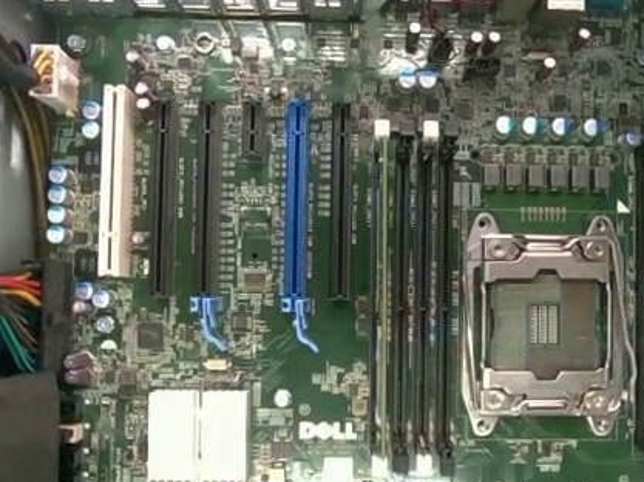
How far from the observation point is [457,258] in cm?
28.5

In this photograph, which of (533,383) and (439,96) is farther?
(439,96)

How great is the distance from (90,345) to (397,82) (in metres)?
0.191

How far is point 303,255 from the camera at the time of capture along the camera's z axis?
286mm

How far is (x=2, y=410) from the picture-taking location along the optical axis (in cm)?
22.5

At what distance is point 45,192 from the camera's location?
0.978ft

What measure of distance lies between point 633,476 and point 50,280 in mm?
284

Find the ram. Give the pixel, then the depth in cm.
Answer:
(385,300), 28.5 cm

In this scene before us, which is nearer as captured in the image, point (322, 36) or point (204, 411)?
point (204, 411)

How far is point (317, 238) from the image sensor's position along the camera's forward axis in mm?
291

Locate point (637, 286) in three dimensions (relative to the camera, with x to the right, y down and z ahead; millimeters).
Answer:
(151, 22, 279)

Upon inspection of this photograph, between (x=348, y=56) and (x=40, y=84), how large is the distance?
13.8 cm

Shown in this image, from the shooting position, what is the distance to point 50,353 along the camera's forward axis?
274 mm

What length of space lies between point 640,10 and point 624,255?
4.76 inches

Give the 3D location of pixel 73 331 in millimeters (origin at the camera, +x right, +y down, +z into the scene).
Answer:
(-116, 43, 292)

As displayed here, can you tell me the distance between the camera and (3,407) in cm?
22.6

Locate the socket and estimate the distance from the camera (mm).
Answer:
(550, 325), 279 mm

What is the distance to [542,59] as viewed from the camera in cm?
28.5
